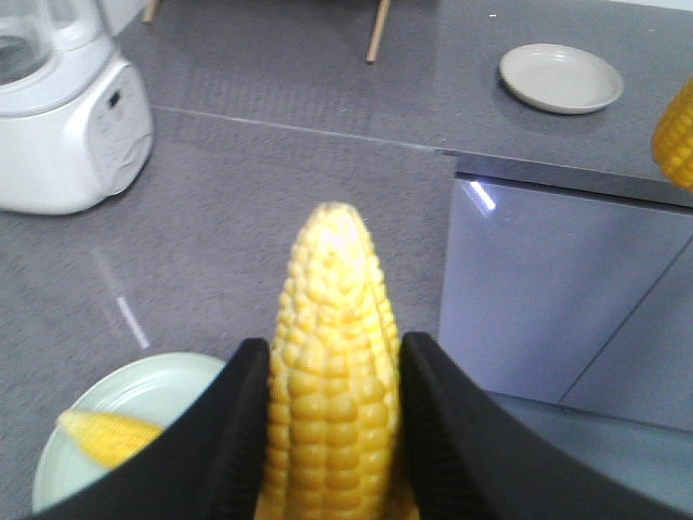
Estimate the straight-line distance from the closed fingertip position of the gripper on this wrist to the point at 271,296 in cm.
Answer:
49.5

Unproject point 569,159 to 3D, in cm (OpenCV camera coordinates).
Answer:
(34.2, -11.3, 78.1)

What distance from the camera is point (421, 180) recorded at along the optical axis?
2.457ft

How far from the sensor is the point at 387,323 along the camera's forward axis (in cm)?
11.5

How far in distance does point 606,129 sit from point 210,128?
0.604 m

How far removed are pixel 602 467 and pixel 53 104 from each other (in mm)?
1383

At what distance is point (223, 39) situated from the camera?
3.209ft

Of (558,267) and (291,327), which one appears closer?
(291,327)

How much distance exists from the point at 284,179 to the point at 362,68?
304mm

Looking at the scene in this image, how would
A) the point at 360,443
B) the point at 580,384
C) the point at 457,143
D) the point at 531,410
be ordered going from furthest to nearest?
the point at 531,410, the point at 580,384, the point at 457,143, the point at 360,443

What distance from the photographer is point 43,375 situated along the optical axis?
539 millimetres

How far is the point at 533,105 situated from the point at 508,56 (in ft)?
0.387

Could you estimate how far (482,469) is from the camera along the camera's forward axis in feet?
0.227

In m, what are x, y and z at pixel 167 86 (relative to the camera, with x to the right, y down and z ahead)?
(-0.270, -0.247, 0.878)

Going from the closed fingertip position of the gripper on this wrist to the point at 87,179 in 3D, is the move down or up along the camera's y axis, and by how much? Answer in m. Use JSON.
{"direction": "up", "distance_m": 0.098}

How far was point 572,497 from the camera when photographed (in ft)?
0.209

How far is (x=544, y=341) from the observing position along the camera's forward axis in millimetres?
1107

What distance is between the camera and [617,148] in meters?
0.797

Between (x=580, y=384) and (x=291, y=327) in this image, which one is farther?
(x=580, y=384)

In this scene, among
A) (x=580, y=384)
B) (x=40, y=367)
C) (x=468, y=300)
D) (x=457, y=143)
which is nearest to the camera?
(x=40, y=367)

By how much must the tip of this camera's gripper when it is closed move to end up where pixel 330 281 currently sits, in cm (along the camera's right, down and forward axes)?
(-0.1, -2.1, -0.8)

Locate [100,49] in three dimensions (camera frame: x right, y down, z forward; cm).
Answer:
(-27.4, -22.2, 63.6)

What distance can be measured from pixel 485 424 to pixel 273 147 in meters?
0.733

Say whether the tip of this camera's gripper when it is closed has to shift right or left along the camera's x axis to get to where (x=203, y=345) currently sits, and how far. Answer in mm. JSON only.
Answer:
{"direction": "left", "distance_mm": 137}

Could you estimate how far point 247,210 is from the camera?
0.700 m

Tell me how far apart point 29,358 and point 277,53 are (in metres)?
0.638

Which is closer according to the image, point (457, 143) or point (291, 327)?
point (291, 327)
